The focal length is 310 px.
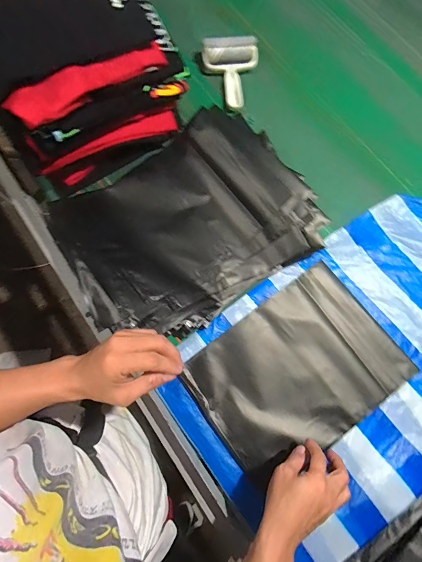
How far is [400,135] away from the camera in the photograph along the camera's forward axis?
2.333 feet

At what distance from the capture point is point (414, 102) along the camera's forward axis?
2.220 feet

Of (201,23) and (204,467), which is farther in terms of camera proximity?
(201,23)

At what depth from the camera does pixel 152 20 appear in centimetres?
50.4

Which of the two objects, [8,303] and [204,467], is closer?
[204,467]

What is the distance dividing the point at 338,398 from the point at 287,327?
0.478ft

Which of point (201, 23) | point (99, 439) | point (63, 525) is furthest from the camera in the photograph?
point (201, 23)

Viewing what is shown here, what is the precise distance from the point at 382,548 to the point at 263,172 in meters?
0.633

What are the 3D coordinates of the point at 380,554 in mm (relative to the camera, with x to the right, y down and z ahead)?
(254, 410, 468)

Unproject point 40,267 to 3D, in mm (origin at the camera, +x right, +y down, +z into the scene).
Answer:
(-810, -65, 1487)

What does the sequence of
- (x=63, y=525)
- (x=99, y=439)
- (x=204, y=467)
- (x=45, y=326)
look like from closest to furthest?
(x=63, y=525)
(x=99, y=439)
(x=204, y=467)
(x=45, y=326)

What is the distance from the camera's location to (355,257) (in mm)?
600

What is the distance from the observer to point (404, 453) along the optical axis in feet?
1.696

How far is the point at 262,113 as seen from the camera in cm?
70.8

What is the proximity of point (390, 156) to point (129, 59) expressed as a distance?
0.606 metres

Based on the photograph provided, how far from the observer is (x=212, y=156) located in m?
0.582

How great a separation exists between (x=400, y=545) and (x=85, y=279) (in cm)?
64.2

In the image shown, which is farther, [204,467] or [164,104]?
[164,104]

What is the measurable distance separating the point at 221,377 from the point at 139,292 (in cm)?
20.9

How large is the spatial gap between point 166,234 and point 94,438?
0.354 m

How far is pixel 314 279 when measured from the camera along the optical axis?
58.7 cm

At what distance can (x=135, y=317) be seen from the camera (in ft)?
1.631

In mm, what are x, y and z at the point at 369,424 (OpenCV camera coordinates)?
(269, 243, 529)
